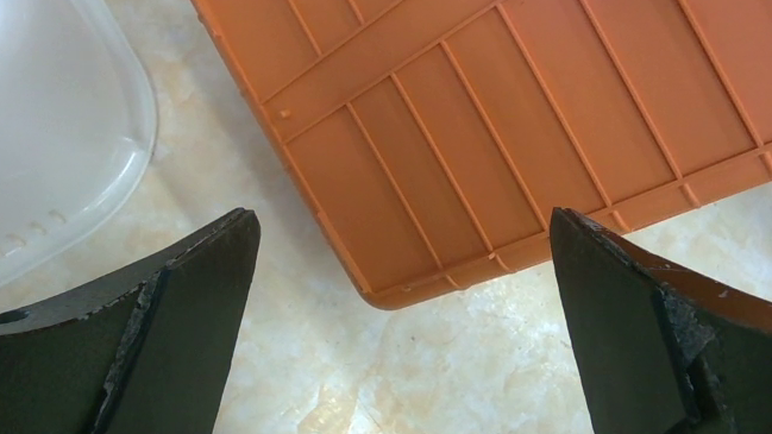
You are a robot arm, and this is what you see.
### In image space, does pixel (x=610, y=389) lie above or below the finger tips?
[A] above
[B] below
[B] below

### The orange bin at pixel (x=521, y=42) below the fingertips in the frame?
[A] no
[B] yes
[A] no

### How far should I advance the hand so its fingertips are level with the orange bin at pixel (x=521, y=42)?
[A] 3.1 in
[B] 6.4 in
[A] 3.1 in

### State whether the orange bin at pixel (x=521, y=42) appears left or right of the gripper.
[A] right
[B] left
[A] right

